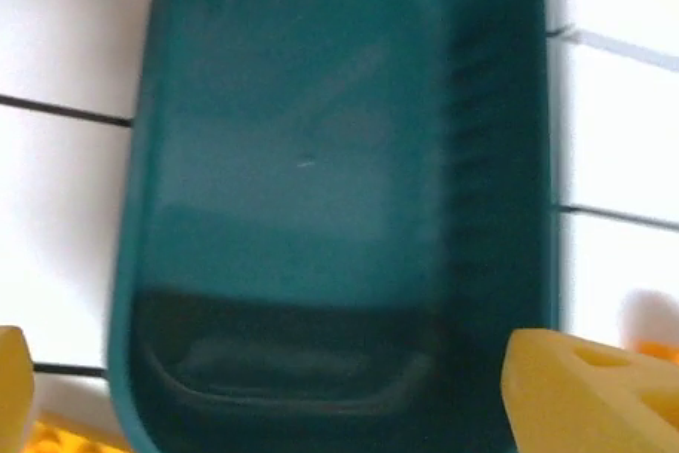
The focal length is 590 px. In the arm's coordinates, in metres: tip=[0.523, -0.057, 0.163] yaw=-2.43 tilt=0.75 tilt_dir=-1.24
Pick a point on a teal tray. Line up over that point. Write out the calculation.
Teal tray: at (339, 217)
Going straight down, the gripper lands at: (142, 307)
Error right in the picture ~ 0.087 m
Error up in the picture ~ 0.038 m
Picture right, in the arm's axes = (cos(yaw), sin(yaw)) = (cos(-2.43), sin(-2.43)) = (-0.757, -0.653)
Picture up, in the arm's axes = (-sin(yaw), cos(yaw)) = (0.653, -0.757)
Move = error right * picture right + error up * picture up = 0.087 * (-0.757, -0.653) + 0.038 * (0.653, -0.757) = (-0.041, -0.086) m
Goal = tip + move = (0.523, -0.057) + (-0.041, -0.086) = (0.482, -0.143) m
Length of the move = sqrt((-0.041)**2 + (-0.086)**2) = 0.095 m
Already lined up (within 0.02 m)? 0.095 >= 0.02, so no
